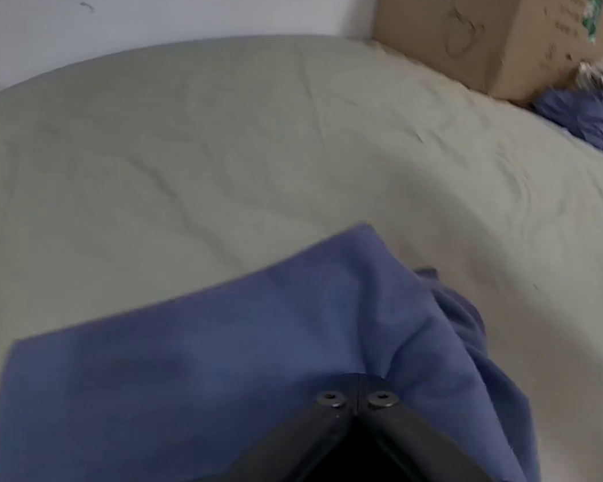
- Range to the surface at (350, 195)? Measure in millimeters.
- ~260 mm
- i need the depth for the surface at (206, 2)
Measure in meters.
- ~0.776 m
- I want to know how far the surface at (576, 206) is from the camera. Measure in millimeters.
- ~273 mm
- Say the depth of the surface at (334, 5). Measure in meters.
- ~0.880 m
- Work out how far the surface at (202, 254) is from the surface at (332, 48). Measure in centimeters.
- ~73.2 cm
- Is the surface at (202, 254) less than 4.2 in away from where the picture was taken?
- No
